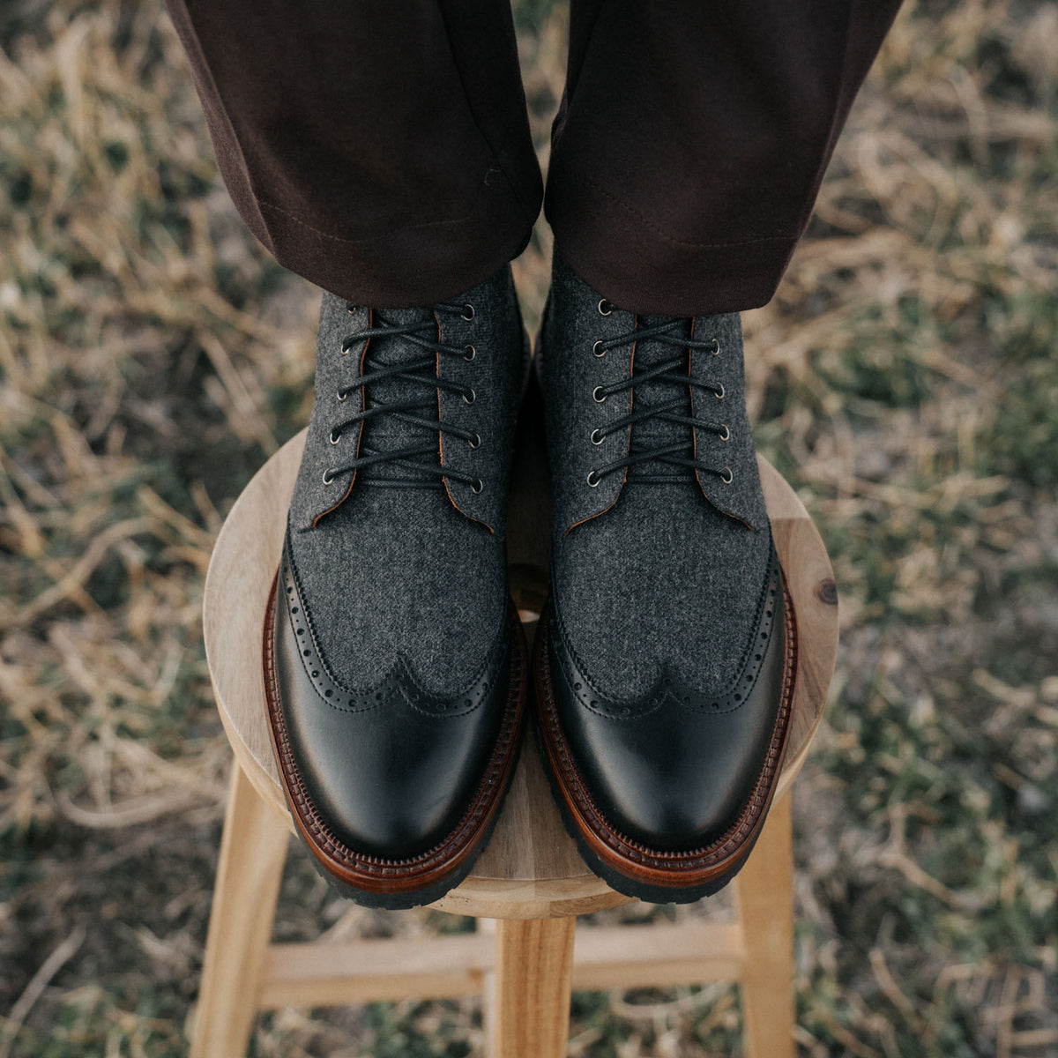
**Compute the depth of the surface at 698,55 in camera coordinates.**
Estimated at 58.9 cm.

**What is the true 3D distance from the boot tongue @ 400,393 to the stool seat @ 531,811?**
Around 19.5 cm, point to point.

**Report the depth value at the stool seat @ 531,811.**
Roughly 68.2 cm from the viewpoint.

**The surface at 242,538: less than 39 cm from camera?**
Nope

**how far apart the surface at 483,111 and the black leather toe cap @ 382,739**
I'd say 26.1 cm.

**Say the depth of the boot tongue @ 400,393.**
70.4 cm.

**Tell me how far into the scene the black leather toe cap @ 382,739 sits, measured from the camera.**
The camera is 64.5 cm from the black leather toe cap @ 382,739.

